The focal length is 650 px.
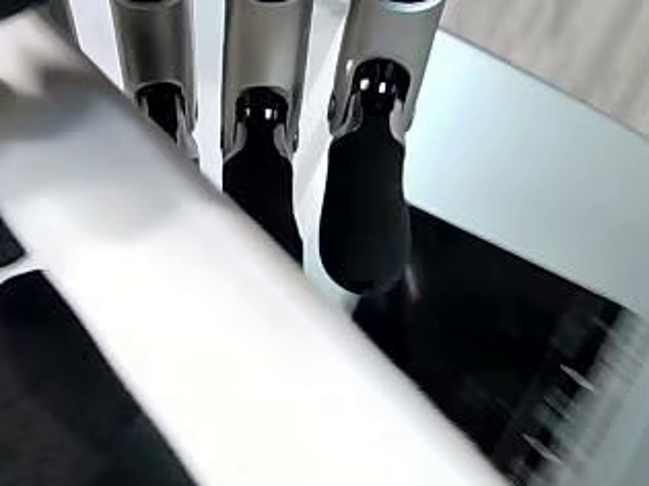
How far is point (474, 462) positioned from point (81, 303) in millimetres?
45

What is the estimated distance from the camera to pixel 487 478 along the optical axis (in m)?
0.065

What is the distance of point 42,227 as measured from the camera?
0.246 ft

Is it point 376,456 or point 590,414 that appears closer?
point 376,456

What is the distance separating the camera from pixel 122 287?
0.236ft

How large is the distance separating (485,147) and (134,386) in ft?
0.608

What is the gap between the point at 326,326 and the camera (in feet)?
0.230

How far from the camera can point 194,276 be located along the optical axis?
0.072m

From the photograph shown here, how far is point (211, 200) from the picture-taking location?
0.250 ft

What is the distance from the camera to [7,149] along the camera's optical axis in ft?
0.252

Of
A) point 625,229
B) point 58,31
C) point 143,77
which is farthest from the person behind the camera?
point 625,229

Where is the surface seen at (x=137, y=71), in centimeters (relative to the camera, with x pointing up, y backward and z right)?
(4.0, -14.8, -4.4)

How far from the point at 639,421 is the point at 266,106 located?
0.226 meters

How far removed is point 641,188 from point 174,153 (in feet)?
0.714

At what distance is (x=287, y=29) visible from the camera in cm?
14.0

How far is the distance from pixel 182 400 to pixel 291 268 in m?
0.019

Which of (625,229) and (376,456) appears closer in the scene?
(376,456)

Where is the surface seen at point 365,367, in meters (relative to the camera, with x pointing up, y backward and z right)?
(-0.013, -0.068, 0.004)

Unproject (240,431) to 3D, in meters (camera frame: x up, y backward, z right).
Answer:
(-0.019, -0.065, -0.009)

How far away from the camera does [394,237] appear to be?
0.125 metres

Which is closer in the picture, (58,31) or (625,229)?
(58,31)

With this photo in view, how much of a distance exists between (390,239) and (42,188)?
0.068 m

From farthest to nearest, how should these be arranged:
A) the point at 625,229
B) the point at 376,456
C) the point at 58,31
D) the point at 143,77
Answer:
the point at 625,229 > the point at 143,77 > the point at 58,31 > the point at 376,456
